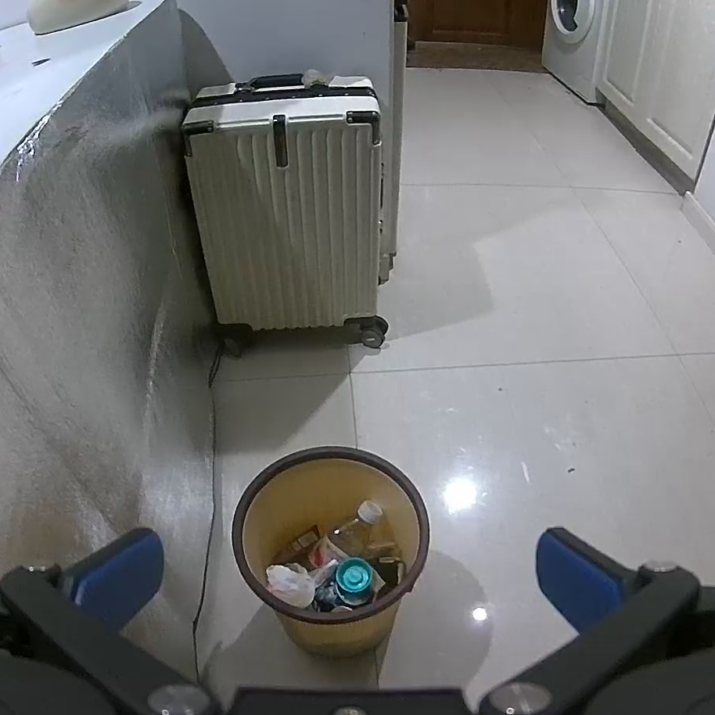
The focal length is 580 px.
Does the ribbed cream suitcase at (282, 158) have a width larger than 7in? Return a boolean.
True
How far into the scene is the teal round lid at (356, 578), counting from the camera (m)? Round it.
Approx. 0.79m.
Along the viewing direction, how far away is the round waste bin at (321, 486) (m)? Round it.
Approx. 0.83m.
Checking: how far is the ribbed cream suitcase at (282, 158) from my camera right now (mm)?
Approx. 933mm.
